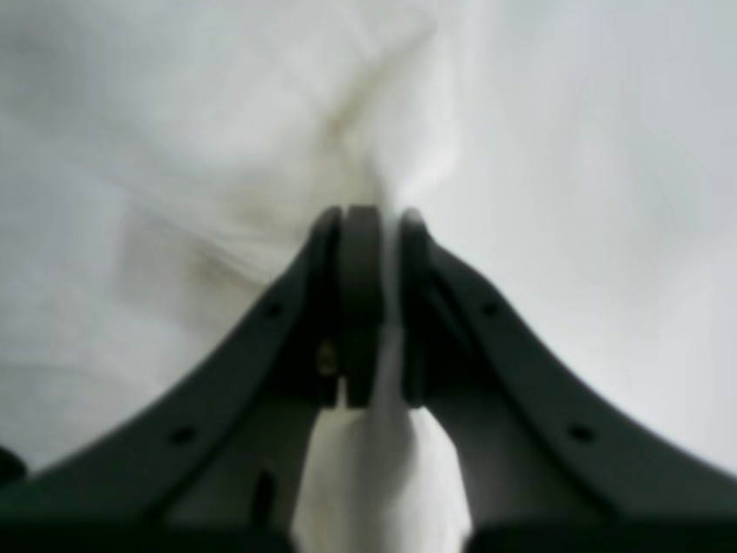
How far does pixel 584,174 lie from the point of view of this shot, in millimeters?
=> 182
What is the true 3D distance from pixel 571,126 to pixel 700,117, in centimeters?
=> 5
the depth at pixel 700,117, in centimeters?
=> 18
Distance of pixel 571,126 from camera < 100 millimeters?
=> no
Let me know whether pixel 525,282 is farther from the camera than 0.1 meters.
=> yes
